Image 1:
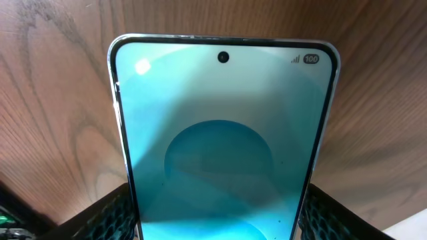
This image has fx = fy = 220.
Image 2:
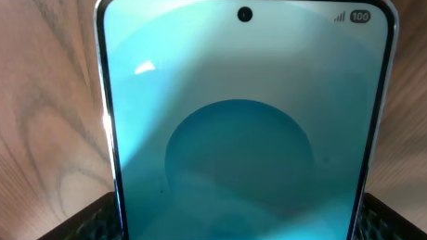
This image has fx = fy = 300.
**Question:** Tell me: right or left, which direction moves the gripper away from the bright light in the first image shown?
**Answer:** right

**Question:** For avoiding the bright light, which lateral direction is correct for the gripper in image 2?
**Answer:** right

